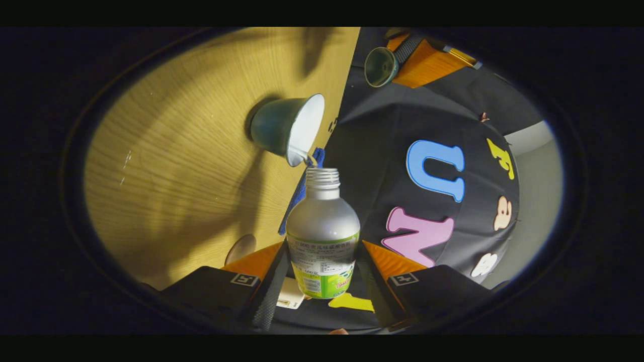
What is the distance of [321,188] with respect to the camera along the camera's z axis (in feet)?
0.395

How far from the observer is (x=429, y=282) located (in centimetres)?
6.4

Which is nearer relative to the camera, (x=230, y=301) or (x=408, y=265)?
(x=230, y=301)

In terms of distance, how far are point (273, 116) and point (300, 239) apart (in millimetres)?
102

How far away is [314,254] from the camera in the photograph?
0.117 meters

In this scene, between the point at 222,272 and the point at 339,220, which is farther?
the point at 339,220

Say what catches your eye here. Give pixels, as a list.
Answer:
- open teacup (287, 127)
- round brown coaster (240, 249)

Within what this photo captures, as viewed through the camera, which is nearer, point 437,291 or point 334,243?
point 437,291

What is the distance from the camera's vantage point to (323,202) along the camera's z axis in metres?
0.122

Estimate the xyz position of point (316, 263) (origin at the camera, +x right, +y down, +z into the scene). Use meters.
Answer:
(-0.001, 0.058, 0.119)

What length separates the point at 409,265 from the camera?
3.67 inches

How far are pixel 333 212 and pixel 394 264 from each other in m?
0.062

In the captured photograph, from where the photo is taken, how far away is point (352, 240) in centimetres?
12.1

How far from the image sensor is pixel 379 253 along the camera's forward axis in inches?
4.60

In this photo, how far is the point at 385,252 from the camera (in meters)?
0.117

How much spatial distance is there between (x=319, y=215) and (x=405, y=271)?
0.075 metres

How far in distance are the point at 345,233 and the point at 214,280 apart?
3.74 inches

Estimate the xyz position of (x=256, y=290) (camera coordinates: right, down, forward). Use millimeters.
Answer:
(-34, 59, 72)
